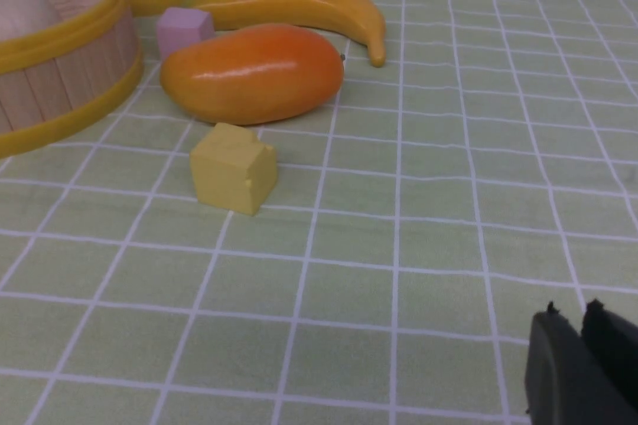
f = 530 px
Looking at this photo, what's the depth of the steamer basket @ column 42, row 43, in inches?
About 12 inches.
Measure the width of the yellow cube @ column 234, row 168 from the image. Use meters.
Roughly 0.05 meters.
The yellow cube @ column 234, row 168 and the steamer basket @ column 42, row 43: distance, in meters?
Somewhere around 0.14 meters.
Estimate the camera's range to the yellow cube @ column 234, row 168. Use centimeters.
The depth is 29 centimeters.
